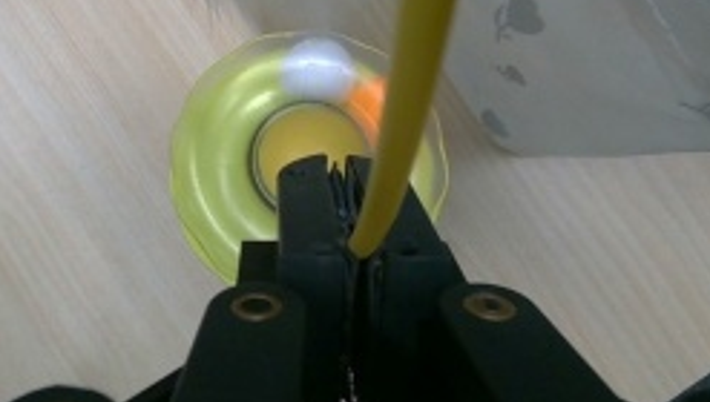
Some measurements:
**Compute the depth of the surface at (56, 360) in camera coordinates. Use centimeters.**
32.7 centimeters

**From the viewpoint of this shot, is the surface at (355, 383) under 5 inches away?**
Yes

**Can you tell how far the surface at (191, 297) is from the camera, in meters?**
0.334 meters

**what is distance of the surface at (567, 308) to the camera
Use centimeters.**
36.1 centimeters

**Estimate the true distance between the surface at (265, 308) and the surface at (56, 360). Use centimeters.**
30.1 centimeters

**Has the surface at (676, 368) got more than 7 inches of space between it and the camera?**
Yes

